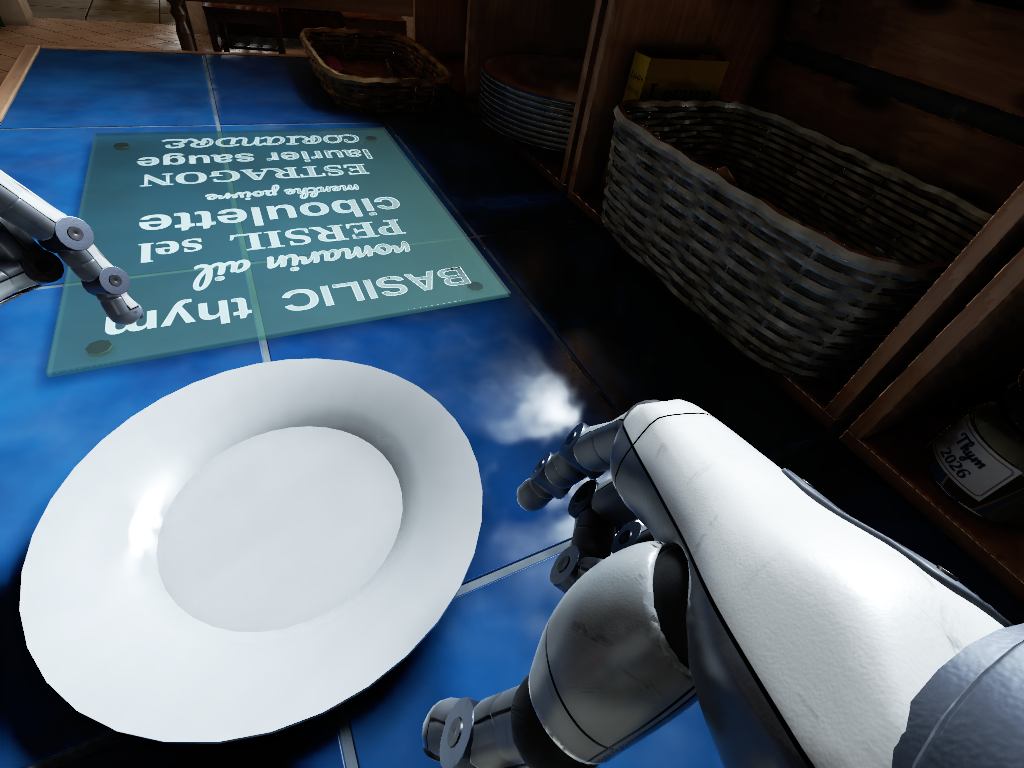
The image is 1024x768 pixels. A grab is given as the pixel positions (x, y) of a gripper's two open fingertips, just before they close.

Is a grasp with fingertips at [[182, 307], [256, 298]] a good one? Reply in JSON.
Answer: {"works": false, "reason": "misses"}

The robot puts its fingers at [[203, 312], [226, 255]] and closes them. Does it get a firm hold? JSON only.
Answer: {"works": false, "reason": "blocked"}

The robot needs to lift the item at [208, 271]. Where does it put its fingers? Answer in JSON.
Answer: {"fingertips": [[178, 288], [255, 274]]}

